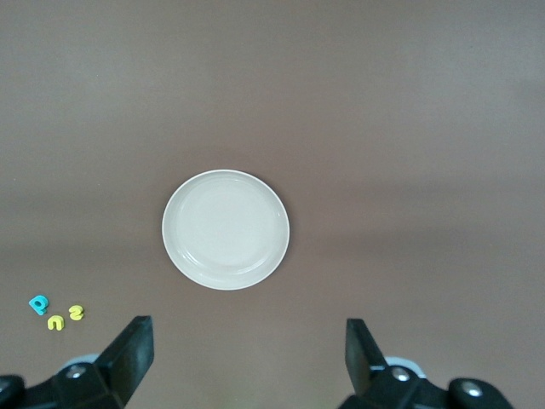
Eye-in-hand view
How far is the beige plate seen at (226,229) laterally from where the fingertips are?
It comes to 6.3 cm left.

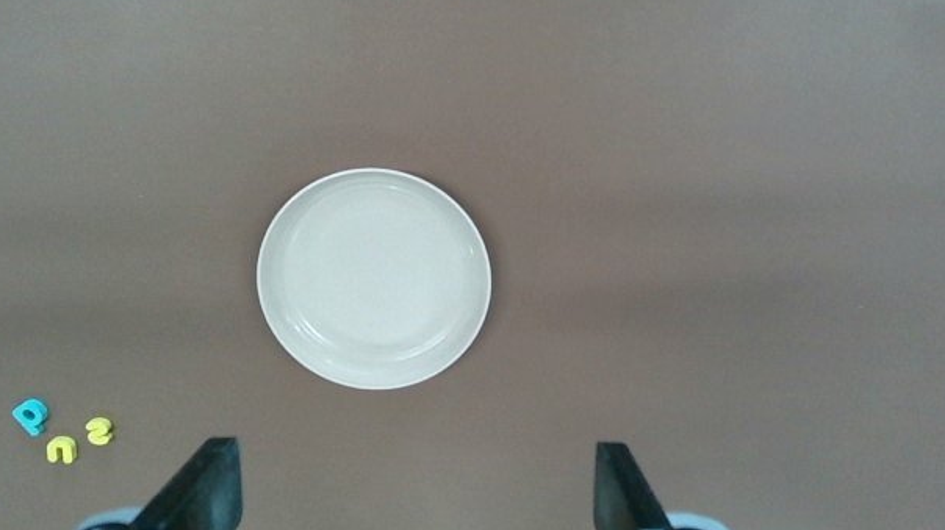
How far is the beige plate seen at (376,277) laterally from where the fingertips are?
It comes to 6.3 cm left.

